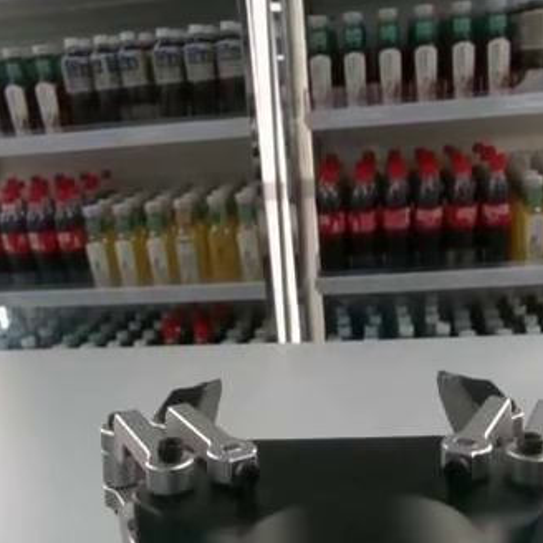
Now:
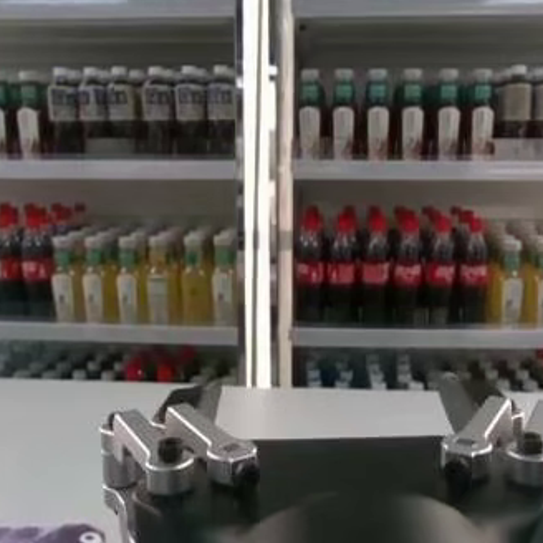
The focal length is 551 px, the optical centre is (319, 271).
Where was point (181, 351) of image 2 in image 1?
[215, 307]
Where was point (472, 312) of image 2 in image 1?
[496, 250]
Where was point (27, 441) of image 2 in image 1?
[72, 407]
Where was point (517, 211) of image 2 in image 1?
[542, 143]
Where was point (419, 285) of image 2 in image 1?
[441, 228]
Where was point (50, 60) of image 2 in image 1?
[60, 31]
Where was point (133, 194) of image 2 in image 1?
[155, 157]
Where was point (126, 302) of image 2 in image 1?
[158, 264]
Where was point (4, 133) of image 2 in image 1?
[25, 109]
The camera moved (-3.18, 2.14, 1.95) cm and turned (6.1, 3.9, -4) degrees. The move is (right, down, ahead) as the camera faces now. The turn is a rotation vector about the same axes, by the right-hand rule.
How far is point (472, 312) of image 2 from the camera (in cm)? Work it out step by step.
In image 1: (496, 250)
Lens distortion: small
Without the rotation = (496, 250) rotated by (-6.1, -3.9, 4) degrees = (455, 319)
Shift in x = 455 - 472 = -17 px
Pixels from centre = 455 - 319 = 136 px
Depth = (focal length * move right - pixels from centre * move ahead) / shift = (551 * (-3.18) - 136 * 1.95) / (-17) = (-1752.18 - 265.2) / (-17) = -2017.38 / (-17) = 118.7 cm
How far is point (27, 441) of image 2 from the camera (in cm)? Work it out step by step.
In image 1: (72, 407)
Lens distortion: small
Without the rotation = (72, 407) rotated by (-6.1, -3.9, 4) degrees = (5, 457)
Shift in x = 5 - 27 = -22 px
Pixels from centre = 5 - 319 = -314 px
Depth = (focal length * move right - pixels from centre * move ahead) / shift = (551 * (-3.18) - (-314) * 1.95) / (-22) = (-1752.18 - (-612.3)) / (-22) = -1139.88 / (-22) = 51.8 cm
